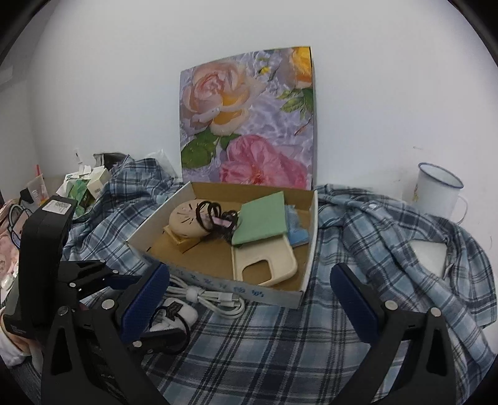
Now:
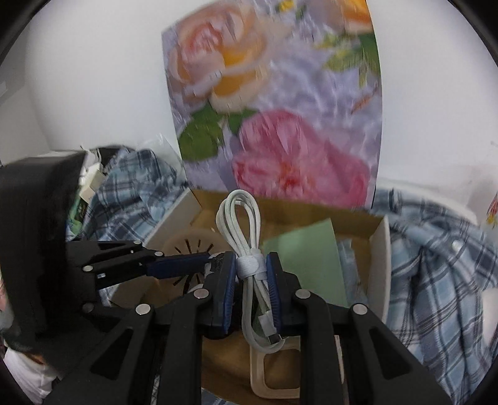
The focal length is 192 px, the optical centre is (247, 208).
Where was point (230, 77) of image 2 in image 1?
[225, 112]
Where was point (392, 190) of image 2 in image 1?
[326, 184]
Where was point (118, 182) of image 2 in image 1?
[127, 178]
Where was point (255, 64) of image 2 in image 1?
[241, 106]
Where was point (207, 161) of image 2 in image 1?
[201, 168]
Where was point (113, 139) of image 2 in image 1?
[117, 148]
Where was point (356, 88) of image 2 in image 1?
[298, 121]
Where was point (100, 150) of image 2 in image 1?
[104, 155]
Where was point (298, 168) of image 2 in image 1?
[262, 171]
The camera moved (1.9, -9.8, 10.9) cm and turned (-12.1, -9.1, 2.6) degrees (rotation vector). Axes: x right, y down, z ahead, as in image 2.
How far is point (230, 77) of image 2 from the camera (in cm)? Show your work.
Same point in image 1: (225, 112)
Lens distortion: too large to triangulate
Depth by eye ≈ 19.3 cm
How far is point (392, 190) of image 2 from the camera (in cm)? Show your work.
Same point in image 1: (326, 184)
Lens distortion: too large to triangulate
Depth by eye ≈ 18.5 cm
